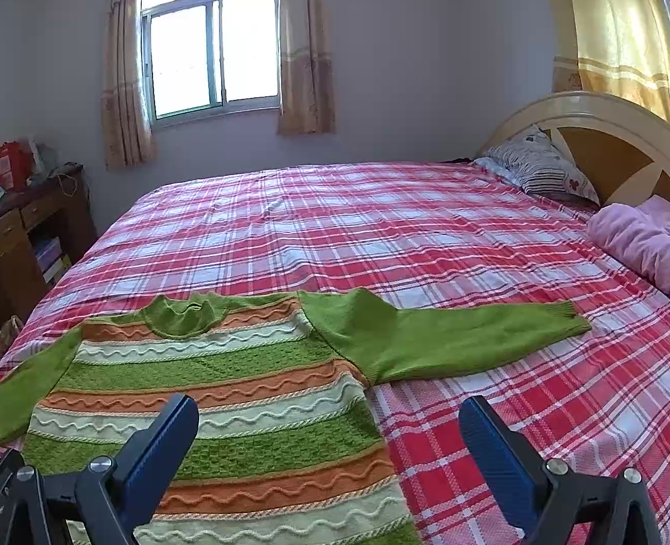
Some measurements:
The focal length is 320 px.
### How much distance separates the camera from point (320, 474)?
About 225 millimeters

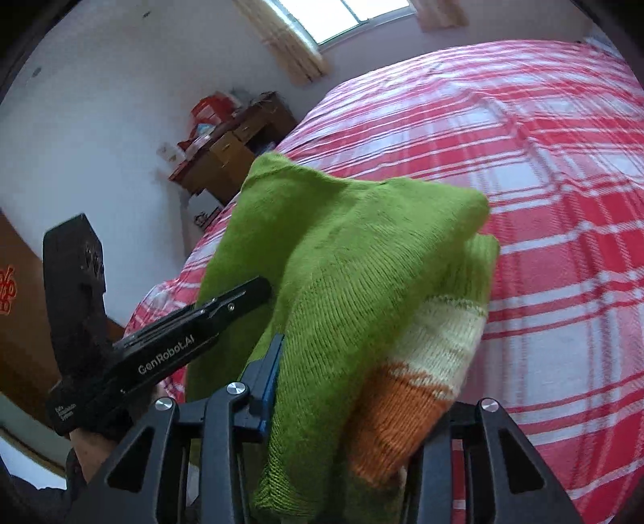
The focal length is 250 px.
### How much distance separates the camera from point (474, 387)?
About 111 millimeters

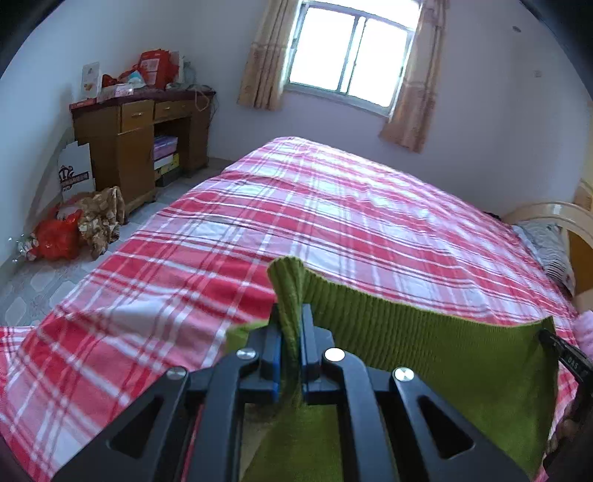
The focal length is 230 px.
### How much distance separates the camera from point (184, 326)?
About 175 millimeters

